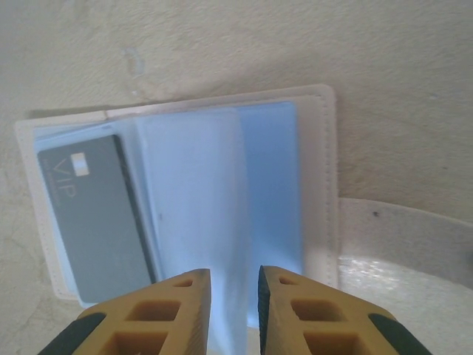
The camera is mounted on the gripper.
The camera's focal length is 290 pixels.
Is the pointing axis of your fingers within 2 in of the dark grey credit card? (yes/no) No.
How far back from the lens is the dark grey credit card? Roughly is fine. Approximately 6 in.
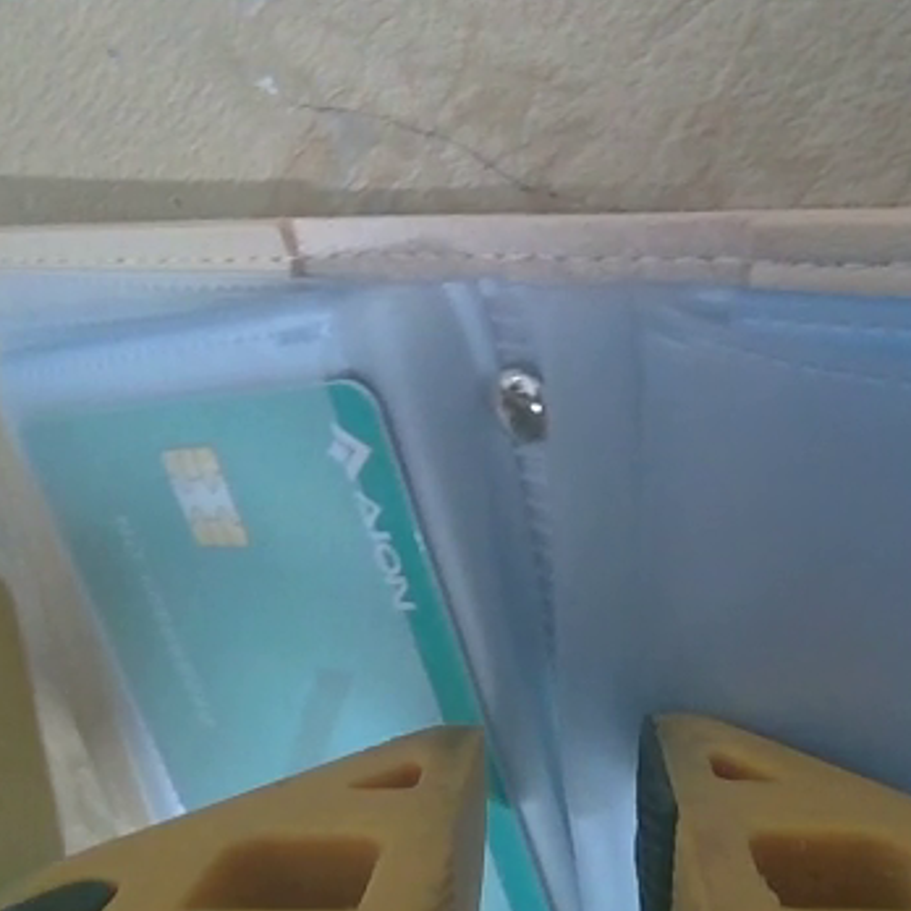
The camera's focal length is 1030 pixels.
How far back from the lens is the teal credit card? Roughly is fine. Approximately 4 in.
